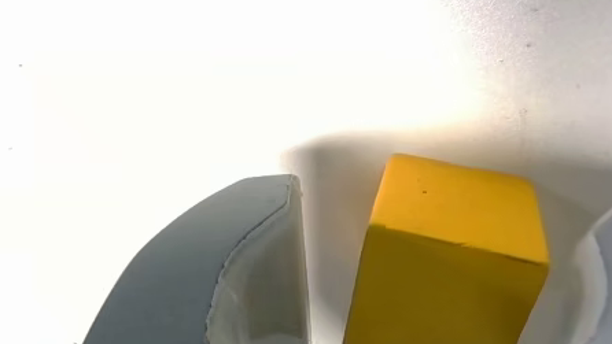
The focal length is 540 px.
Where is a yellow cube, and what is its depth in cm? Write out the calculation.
Location: (450, 262)
Opposite edges: (362, 246), (540, 291)
Size in pixels = sqrt((540 - 362)^2 + (291 - 246)^2) = 184 px
Actual size ≈ 4.0 cm
Depth = focal length * actual size / size in pixels = 540 * 4.0 / 184 = 11.7 cm
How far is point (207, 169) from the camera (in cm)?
17.1
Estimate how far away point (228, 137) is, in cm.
16.3
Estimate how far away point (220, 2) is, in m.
0.14
